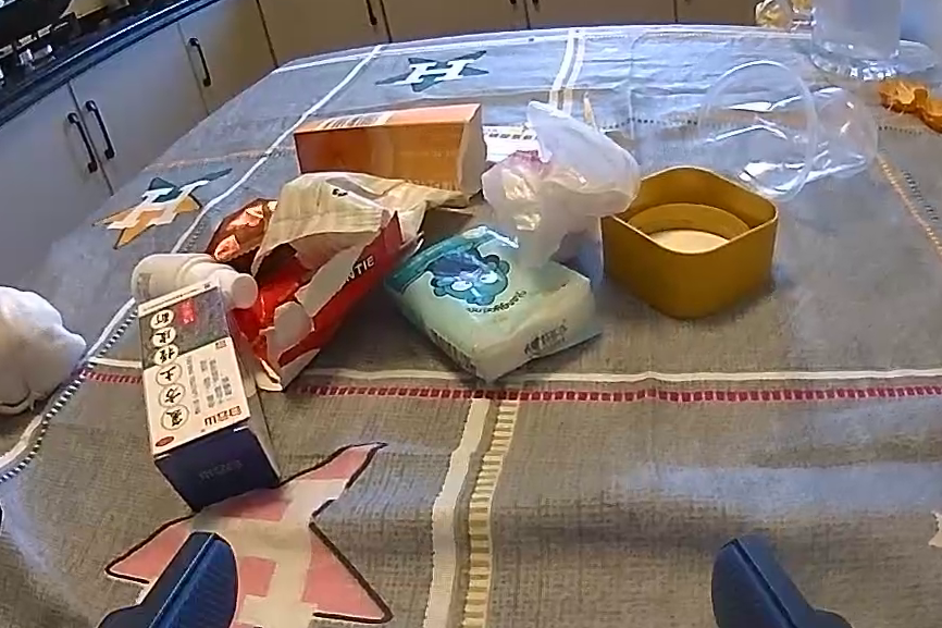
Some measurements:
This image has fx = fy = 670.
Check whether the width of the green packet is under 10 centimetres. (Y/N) Y
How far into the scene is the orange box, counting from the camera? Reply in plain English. 33.8 centimetres or so.
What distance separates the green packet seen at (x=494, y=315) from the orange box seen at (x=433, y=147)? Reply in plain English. ~13.9 centimetres
